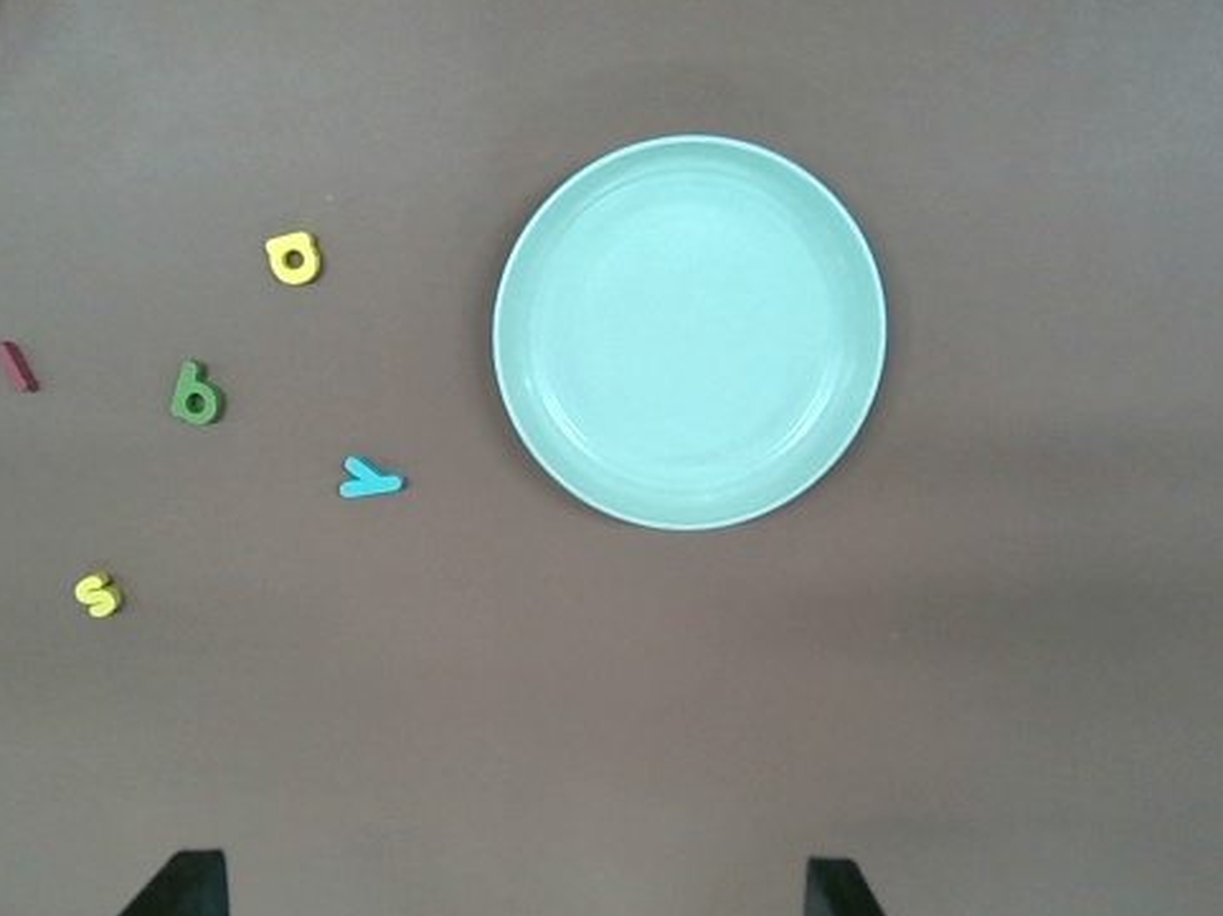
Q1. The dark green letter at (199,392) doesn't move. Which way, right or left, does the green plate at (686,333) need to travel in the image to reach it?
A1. left

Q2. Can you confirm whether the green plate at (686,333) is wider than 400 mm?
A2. nope

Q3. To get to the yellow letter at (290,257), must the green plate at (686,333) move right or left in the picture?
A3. left

